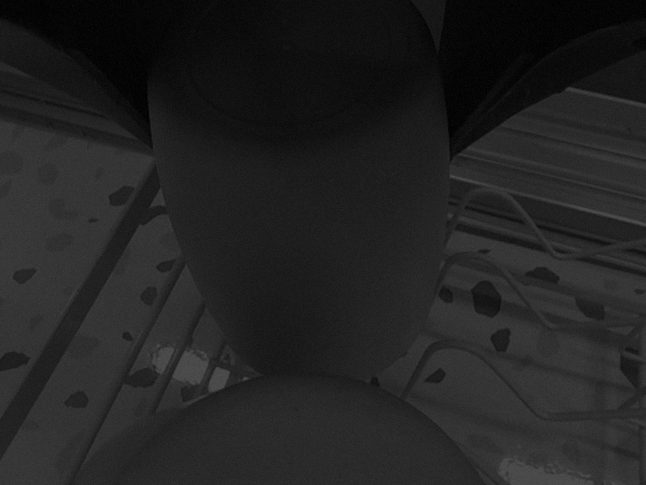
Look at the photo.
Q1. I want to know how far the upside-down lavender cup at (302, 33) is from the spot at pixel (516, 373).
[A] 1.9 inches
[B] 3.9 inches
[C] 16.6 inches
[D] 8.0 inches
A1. [D] 8.0 inches

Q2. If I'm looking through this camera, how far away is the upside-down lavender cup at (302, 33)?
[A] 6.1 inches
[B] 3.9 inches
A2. [B] 3.9 inches

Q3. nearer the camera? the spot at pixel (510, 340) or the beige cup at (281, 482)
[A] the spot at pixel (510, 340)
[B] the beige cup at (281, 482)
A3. [B] the beige cup at (281, 482)

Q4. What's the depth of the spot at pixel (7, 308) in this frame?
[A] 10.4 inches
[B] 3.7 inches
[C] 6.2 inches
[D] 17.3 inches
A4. [A] 10.4 inches

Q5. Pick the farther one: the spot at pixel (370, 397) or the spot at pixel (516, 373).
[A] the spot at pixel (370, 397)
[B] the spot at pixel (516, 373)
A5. [B] the spot at pixel (516, 373)

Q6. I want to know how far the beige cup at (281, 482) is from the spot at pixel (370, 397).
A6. 0.7 inches

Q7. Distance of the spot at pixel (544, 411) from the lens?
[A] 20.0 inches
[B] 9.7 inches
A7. [B] 9.7 inches

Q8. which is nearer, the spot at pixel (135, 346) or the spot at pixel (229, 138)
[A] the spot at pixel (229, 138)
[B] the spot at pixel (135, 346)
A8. [A] the spot at pixel (229, 138)

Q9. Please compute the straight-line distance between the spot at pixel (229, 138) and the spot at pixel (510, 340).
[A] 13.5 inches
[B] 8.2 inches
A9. [B] 8.2 inches

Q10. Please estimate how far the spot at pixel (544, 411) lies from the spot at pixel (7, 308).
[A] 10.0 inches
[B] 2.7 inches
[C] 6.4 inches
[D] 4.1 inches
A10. [A] 10.0 inches

